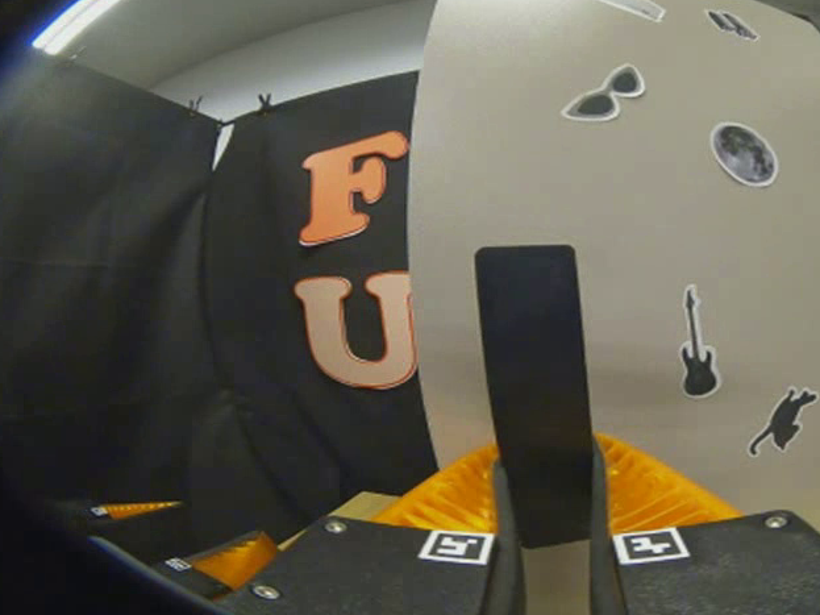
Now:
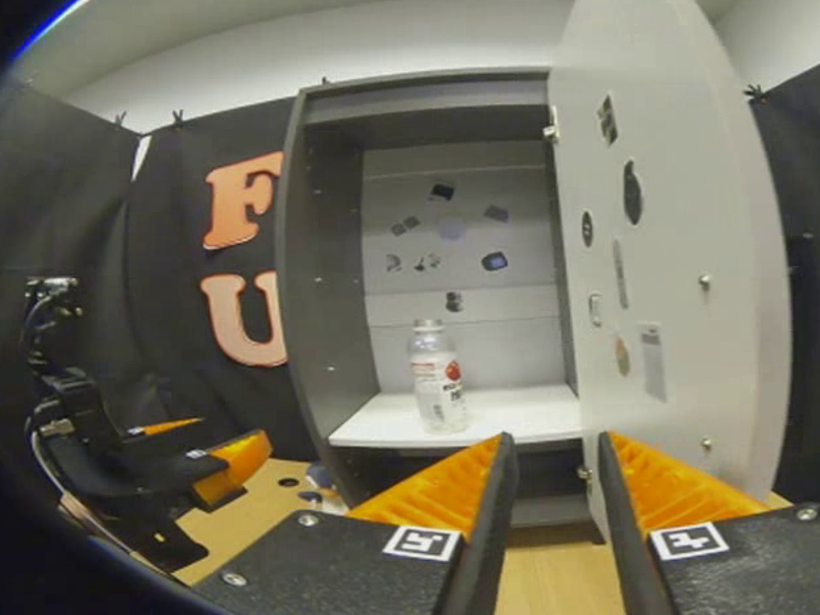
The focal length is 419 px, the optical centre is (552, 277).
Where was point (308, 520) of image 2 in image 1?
on the gripper
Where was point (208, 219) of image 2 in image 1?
[305, 210]
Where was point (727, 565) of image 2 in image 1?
on the gripper
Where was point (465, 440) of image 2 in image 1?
hidden
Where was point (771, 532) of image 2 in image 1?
on the gripper
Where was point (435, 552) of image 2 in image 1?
on the gripper
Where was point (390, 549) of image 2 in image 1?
on the gripper
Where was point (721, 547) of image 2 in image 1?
on the gripper
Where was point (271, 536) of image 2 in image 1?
on the gripper
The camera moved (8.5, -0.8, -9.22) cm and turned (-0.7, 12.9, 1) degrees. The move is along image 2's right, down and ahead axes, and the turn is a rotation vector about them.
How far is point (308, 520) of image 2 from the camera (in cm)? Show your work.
In image 1: it moves with the camera, so can't triangulate
Estimated depth ~ 6.7 cm
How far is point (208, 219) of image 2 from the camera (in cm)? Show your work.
In image 1: (305, 210)
Lens distortion: too large to triangulate
Estimated depth ~ 76.7 cm
